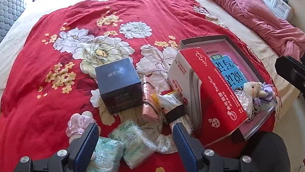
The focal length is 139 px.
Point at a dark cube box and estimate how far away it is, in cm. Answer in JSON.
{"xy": [119, 82], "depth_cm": 23.9}
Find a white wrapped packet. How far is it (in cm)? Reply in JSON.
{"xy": [169, 100], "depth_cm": 24.7}
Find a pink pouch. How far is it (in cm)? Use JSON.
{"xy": [149, 105], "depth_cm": 23.4}
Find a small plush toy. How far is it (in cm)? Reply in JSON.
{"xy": [253, 89], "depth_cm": 25.6}
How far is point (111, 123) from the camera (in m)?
0.27
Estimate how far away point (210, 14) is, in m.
0.57
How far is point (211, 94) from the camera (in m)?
0.20
